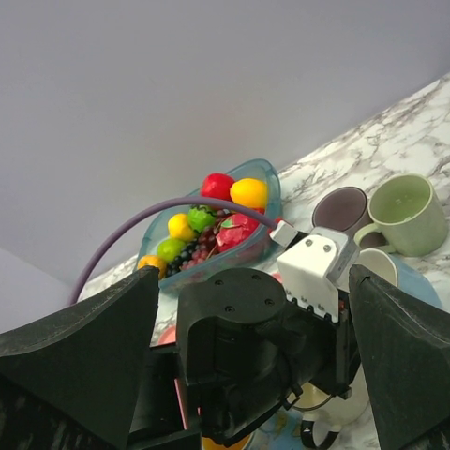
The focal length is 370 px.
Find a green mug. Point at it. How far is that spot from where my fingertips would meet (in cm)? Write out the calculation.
Where the fingertips would meet: at (252, 275), depth ≈ 14.9 cm
Green mug: at (403, 206), depth ≈ 53.5 cm
Ahead = object depth - fingertip depth = 53.5 - 14.9 = 38.6 cm
Right of the fingertips ≈ 20.4 cm
Down from the fingertips ≈ -4.9 cm
Distance = √(ahead² + right² + down²) = √(38.6² + 20.4² + (-4.9)²) = 43.9 cm
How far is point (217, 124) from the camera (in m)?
0.785
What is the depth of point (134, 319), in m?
0.120
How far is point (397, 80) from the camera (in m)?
0.741
